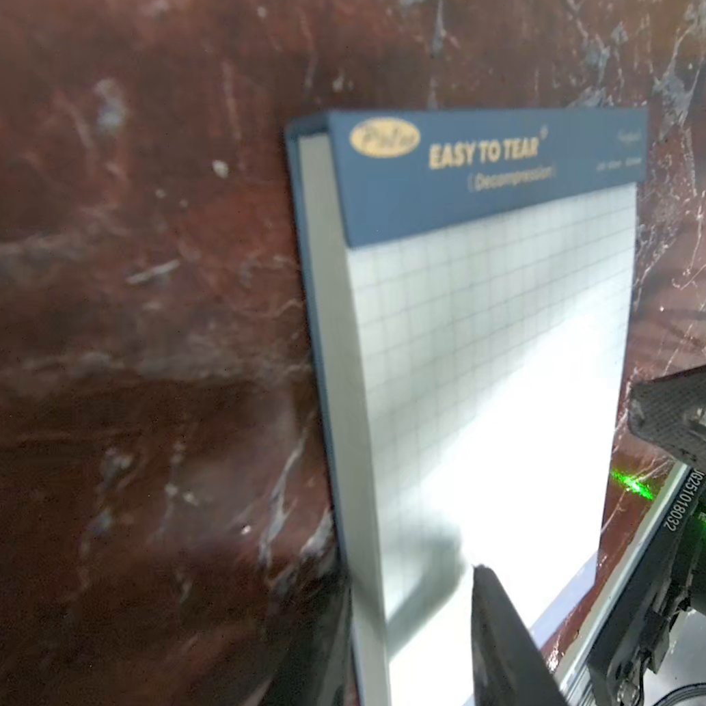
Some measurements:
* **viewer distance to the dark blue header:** 3 in
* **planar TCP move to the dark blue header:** Right by 0 in, up by 3 in
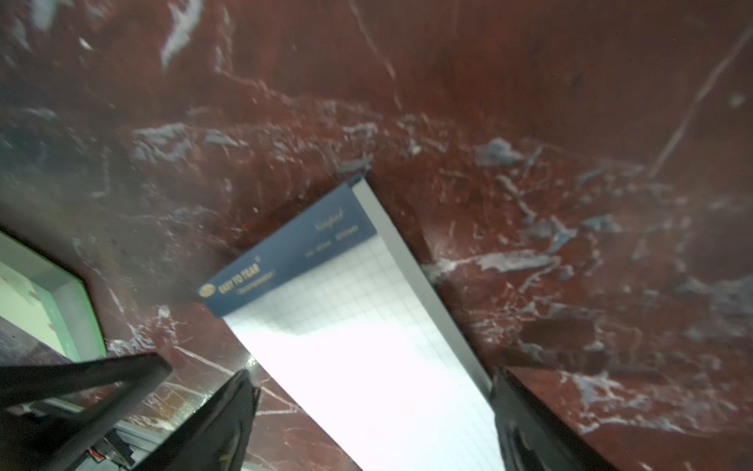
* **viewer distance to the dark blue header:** 3 in
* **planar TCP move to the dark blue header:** Left by 0 in, up by 2 in
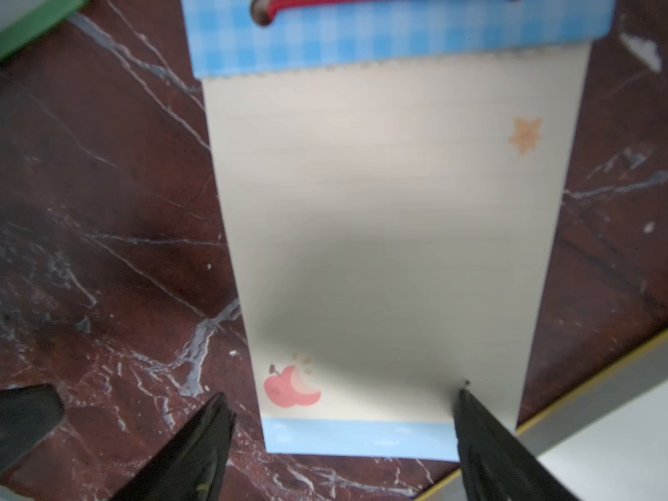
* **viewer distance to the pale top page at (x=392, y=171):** 3 in
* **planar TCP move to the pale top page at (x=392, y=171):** Right by 1 in, up by 3 in
